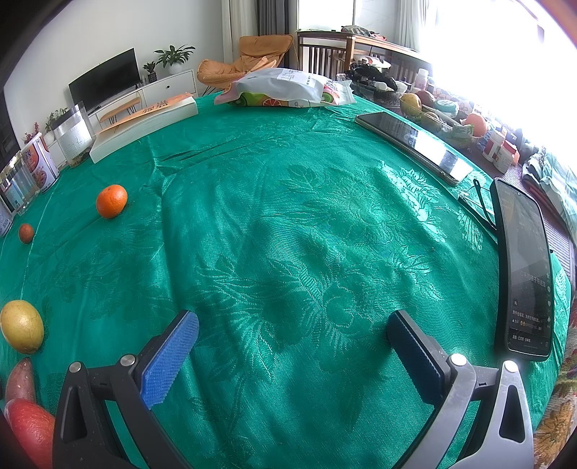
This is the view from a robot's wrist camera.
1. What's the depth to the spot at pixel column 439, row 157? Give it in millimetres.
208 mm
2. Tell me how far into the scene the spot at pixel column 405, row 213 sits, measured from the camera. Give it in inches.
6.2 in
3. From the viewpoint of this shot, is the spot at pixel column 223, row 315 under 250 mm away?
Yep
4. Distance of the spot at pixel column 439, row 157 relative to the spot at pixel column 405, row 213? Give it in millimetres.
130 mm
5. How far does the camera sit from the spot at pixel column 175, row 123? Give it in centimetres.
28.3 cm
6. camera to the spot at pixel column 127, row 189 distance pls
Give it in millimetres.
184 mm
